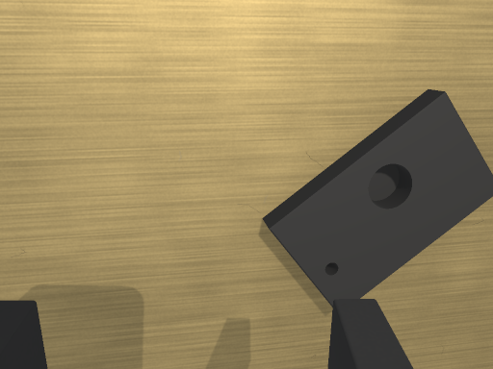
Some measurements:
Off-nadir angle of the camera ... 19°
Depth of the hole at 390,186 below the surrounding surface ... 0.010 m
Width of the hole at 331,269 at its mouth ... 0.005 m
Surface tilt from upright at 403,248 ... 90°
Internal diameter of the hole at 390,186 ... 0.016 m
